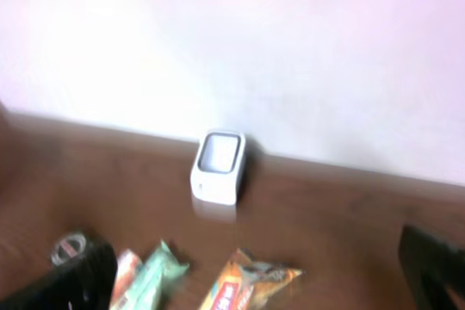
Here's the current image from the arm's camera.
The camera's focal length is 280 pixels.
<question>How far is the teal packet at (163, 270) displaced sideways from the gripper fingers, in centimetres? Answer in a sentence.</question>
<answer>The side-to-side move that centers the gripper on the teal packet at (163, 270) is 12.0 cm to the left.</answer>
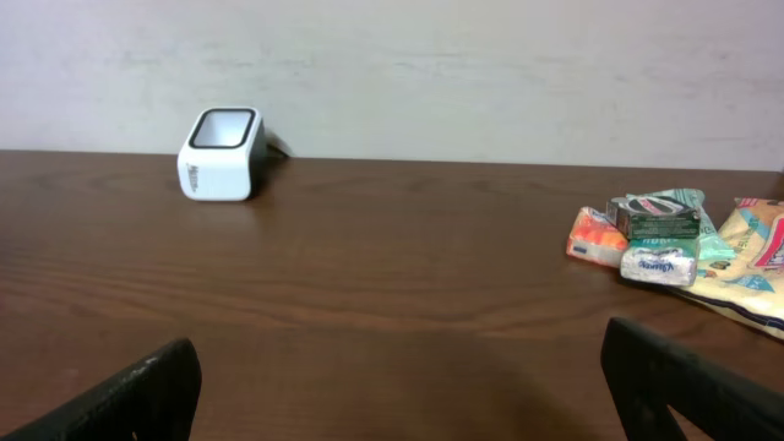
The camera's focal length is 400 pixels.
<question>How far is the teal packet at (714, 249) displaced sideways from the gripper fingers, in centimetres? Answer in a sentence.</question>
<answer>The side-to-side move that centers the gripper on the teal packet at (714, 249) is 30.4 cm to the right.</answer>
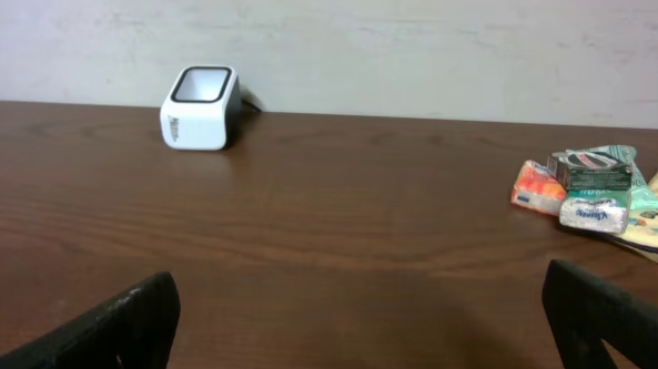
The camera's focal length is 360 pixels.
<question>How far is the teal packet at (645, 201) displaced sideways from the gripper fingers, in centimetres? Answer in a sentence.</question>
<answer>The side-to-side move that centers the gripper on the teal packet at (645, 201) is 30.1 cm to the right.</answer>
